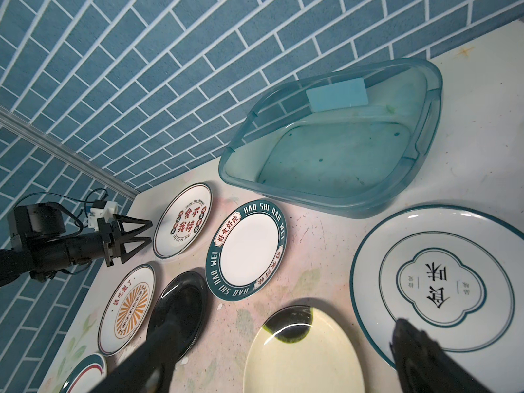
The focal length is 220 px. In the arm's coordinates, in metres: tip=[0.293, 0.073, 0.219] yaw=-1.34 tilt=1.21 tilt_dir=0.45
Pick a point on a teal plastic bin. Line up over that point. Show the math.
Teal plastic bin: at (335, 153)
Going straight down, the gripper lands at: (380, 369)
Error right in the picture: about 0.012 m (as if seen from straight overhead; perspective puts the point's pixel left of the landing spot)
Error up in the picture: about 0.314 m
Picture right, in the arm's axes = (cos(yaw), sin(yaw)) = (cos(-1.34), sin(-1.34)) = (0.229, -0.973)
Picture up, in the arm's axes = (-sin(yaw), cos(yaw)) = (0.973, 0.229)
Move = error right * picture right + error up * picture up = 0.012 * (0.229, -0.973) + 0.314 * (0.973, 0.229) = (0.308, 0.060) m
Target = tip + move = (0.293, 0.073) + (0.308, 0.060) = (0.601, 0.133) m
Distance to move = sqrt(0.308^2 + 0.060^2) = 0.314 m
Already lined up (within 0.02 m)? 0.314 >= 0.02, so no
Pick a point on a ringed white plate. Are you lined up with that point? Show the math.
Ringed white plate: at (464, 282)
Going straight down, the gripper lands at: (380, 369)
Error right in the picture: about 0.107 m
Error up in the picture: about 0.067 m
Picture right, in the arm's axes = (cos(yaw), sin(yaw)) = (cos(-1.34), sin(-1.34)) = (0.229, -0.973)
Picture up, in the arm's axes = (-sin(yaw), cos(yaw)) = (0.973, 0.229)
Move = error right * picture right + error up * picture up = 0.107 * (0.229, -0.973) + 0.067 * (0.973, 0.229) = (0.090, -0.089) m
Target = tip + move = (0.293, 0.073) + (0.090, -0.089) = (0.383, -0.016) m
Distance to move = sqrt(0.090^2 + (-0.089)^2) = 0.127 m
Lined up (within 0.02 m)? 0.127 >= 0.02, so no
